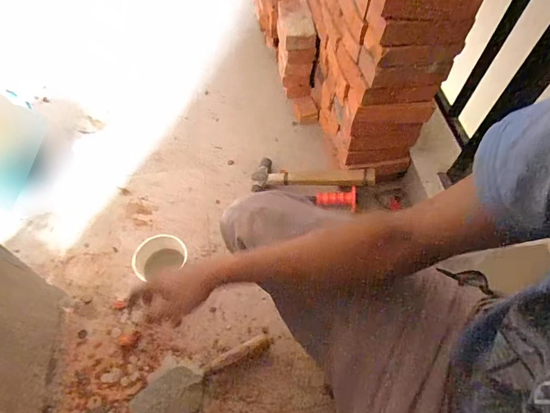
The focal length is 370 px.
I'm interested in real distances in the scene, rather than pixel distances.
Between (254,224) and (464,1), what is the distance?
480mm

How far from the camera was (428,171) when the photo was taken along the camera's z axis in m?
0.861

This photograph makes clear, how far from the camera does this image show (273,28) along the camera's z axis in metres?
1.089

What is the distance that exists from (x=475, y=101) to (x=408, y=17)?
288mm

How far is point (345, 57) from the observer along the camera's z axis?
75.7 cm

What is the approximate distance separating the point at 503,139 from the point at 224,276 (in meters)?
0.348

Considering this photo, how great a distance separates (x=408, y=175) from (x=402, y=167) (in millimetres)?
38

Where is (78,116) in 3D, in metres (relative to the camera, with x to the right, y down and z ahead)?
(-0.544, -0.250, 1.025)

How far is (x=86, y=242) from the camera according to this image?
0.870 meters

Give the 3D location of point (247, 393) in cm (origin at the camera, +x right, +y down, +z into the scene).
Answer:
(-5.2, 36.0, 71.4)

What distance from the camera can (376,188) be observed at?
0.960 metres

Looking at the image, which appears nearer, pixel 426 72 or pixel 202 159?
pixel 426 72

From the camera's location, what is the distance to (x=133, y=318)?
78.3 centimetres

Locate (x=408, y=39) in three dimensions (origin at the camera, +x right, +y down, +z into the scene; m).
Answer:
(0.223, -0.279, 0.634)

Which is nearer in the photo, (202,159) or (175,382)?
(175,382)

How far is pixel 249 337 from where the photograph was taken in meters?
0.767

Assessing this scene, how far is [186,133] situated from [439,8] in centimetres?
67.8

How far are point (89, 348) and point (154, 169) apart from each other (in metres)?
0.451

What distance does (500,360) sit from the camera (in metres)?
0.363

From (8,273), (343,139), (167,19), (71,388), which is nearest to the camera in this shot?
(8,273)

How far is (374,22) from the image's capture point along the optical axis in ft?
2.048

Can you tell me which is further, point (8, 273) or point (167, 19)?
point (167, 19)

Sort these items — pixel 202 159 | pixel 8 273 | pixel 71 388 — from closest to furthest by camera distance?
pixel 8 273
pixel 71 388
pixel 202 159
